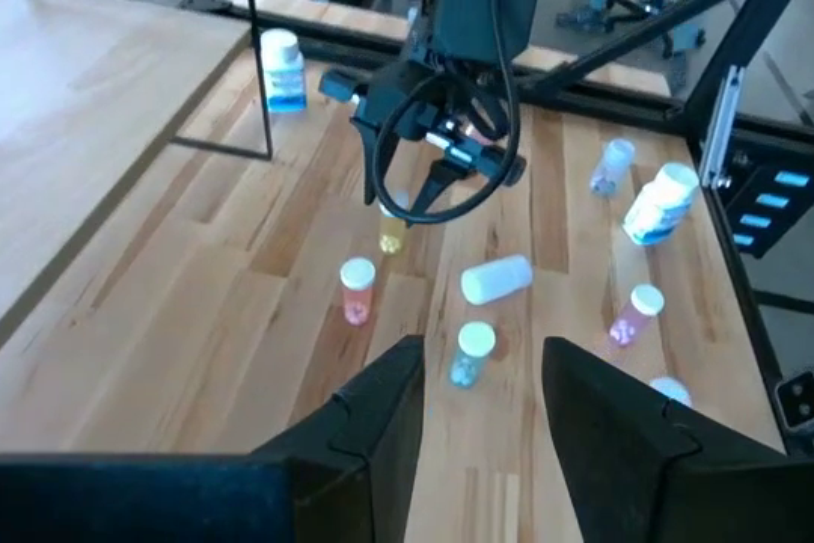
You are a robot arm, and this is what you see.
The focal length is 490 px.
The small bottle near column 359, row 272 sideways from the fingers: how far? Answer in mm. Positive means right.
-79
With 200 mm more along my pointing direction, would I still be short of the small bottle near column 359, row 272? Reply YES or NO.
YES
